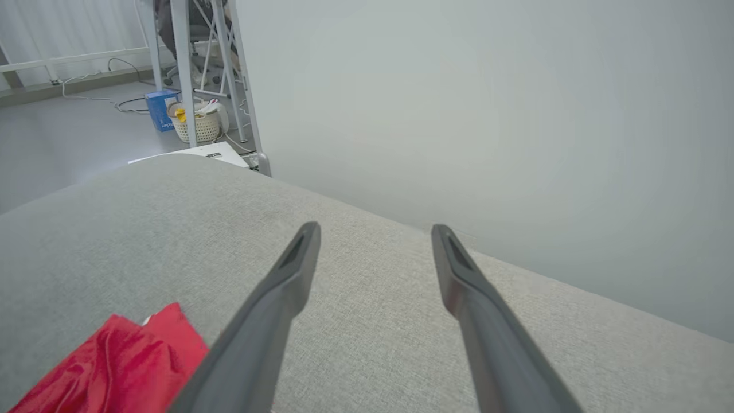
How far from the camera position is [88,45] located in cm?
181.3

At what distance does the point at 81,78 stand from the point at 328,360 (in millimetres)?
2698

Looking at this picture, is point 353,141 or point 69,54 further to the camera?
point 69,54

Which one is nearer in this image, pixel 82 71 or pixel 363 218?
pixel 363 218

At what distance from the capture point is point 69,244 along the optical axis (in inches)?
12.76

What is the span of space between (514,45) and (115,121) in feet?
6.528

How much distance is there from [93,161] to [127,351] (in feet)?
4.774

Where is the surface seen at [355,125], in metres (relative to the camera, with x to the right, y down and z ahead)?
(-0.018, -0.143, 0.506)

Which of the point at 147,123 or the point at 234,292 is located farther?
the point at 147,123

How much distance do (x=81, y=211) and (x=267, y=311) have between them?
0.477 metres

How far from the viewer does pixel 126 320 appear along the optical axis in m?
0.203

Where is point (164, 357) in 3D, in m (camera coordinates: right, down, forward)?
(-0.147, 0.111, 0.200)

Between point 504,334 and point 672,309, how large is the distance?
556 millimetres

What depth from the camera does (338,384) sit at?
8.57 inches

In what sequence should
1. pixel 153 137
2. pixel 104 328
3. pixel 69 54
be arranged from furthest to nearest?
pixel 69 54 → pixel 153 137 → pixel 104 328

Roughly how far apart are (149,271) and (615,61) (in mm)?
566

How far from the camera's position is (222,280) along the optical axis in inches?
11.60

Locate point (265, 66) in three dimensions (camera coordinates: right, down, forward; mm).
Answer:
(-194, -270, 545)

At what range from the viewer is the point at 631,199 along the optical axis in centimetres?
36.1

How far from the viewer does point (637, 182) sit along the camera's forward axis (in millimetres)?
349

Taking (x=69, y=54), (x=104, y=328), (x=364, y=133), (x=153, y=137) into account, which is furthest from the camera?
(x=69, y=54)

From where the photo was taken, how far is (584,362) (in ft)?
0.797

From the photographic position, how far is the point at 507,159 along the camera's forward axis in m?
0.411
